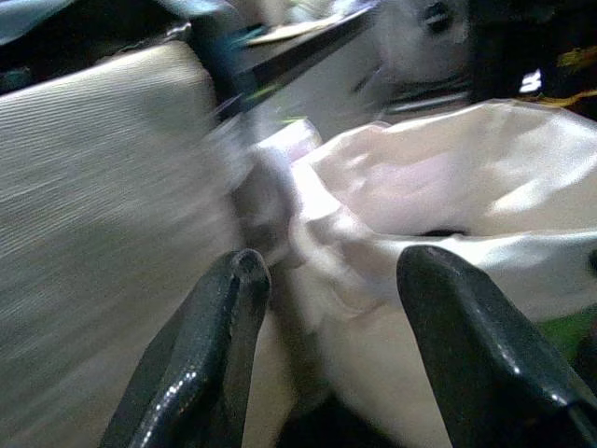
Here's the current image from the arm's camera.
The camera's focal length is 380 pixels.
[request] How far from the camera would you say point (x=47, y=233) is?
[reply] Estimated at 16.9cm.
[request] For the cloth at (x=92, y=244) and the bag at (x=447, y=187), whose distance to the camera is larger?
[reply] The bag is the more distant one.
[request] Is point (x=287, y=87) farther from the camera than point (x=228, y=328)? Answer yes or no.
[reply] yes
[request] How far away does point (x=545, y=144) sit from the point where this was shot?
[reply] About 49.8cm from the camera.
